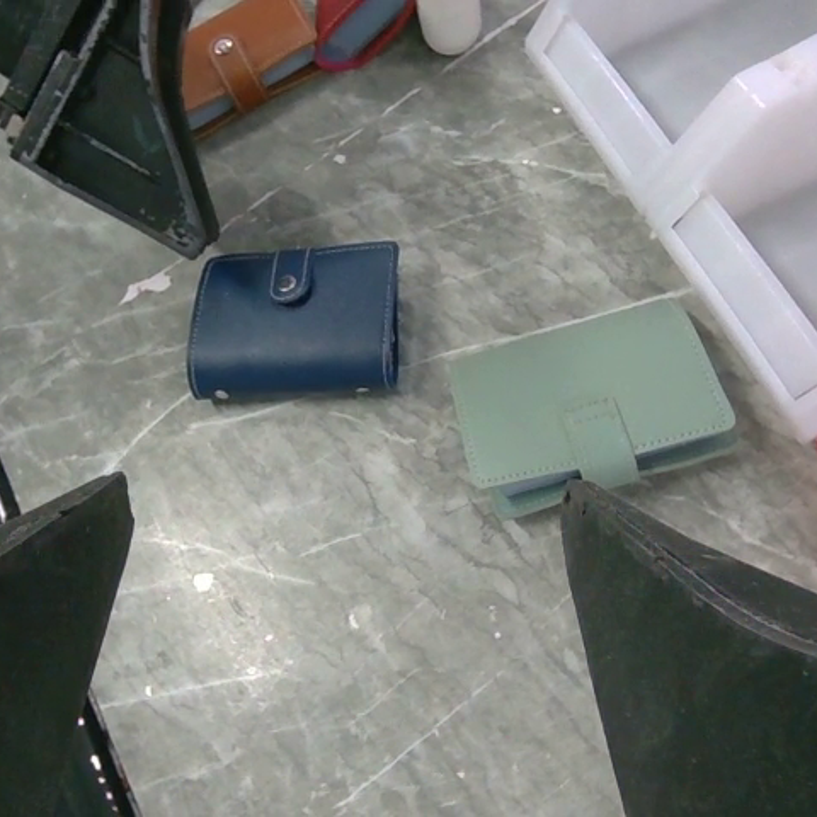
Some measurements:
Along the camera's viewing axis, the pale green wallet near (593, 404) is 30.3cm out.
In this image, the depth of the card holder near (247, 60) is roughly 43.2cm.
Edge to edge, the pale green wallet near (593, 404) spans 10.4cm.
